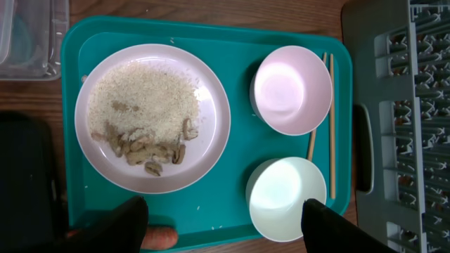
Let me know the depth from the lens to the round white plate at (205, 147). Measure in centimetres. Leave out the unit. 31.6
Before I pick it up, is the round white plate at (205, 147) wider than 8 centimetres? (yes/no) Yes
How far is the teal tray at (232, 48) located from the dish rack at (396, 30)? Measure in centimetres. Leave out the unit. 21.9
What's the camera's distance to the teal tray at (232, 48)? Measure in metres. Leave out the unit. 0.324
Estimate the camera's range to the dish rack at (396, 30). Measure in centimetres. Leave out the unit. 30.0
